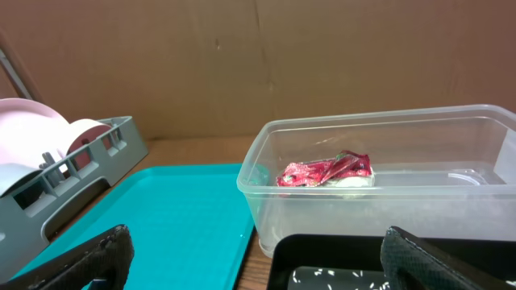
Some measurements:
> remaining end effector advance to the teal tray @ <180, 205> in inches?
~11.3 inches
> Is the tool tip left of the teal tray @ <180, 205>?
No
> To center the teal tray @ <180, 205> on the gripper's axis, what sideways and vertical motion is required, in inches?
Left: 5.1 inches; down: 8.2 inches
